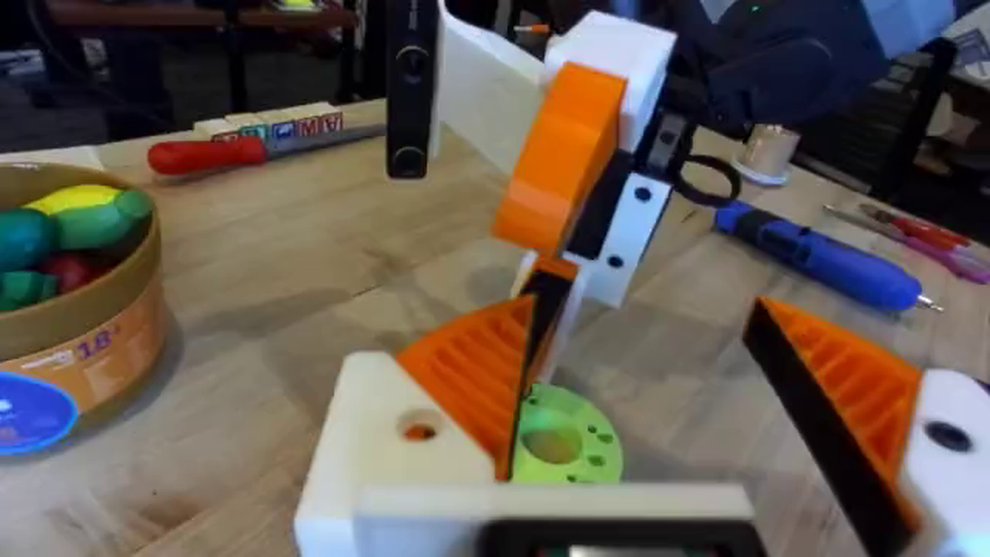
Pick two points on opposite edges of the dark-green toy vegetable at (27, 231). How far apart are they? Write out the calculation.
True span ≈ 2.8 cm
Edge pixels: (27, 209), (27, 266)
Span in pixels = 266 − 209 = 57 px
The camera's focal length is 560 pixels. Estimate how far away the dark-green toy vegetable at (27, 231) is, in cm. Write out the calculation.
Depth = focal length × true span / span in pixels = 560 × 2.8 / 57 = 27.5 cm
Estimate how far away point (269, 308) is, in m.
0.41
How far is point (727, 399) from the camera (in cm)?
42.0
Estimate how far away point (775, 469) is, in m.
0.37
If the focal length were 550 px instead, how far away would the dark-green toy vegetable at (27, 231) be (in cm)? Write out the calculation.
Depth = focal length × true span / span in pixels = 550 × 2.8 / 57 = 27.0 cm
